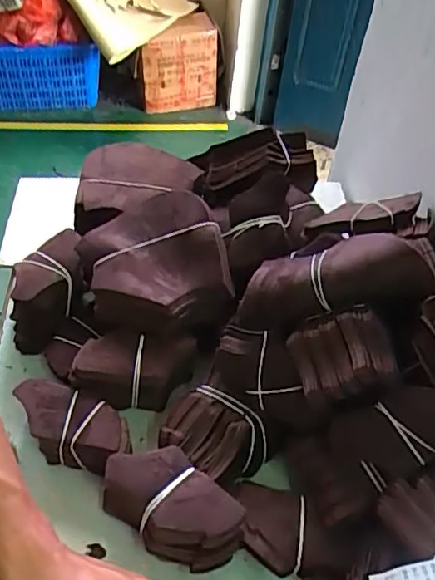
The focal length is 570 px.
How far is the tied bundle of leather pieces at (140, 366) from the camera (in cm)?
67.2
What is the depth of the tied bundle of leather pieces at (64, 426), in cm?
62.6
